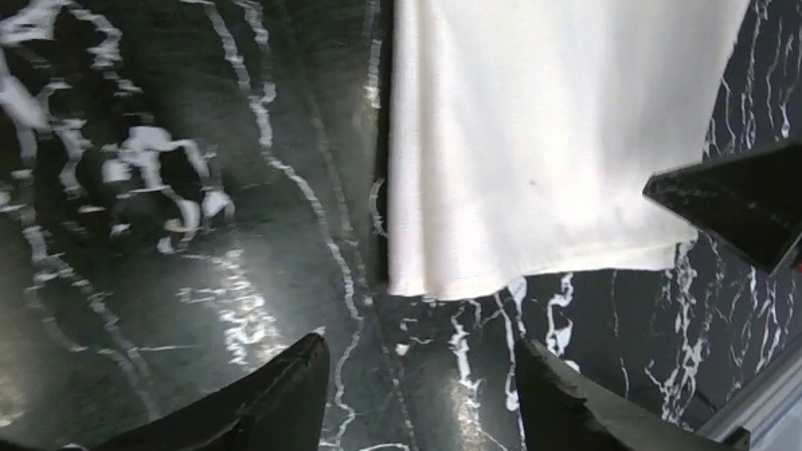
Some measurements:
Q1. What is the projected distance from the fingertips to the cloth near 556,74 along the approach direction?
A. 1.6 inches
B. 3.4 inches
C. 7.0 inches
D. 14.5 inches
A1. C

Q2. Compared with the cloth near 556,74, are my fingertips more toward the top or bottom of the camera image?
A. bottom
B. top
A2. A

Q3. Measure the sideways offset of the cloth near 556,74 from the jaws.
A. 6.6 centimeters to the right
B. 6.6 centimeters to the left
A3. A

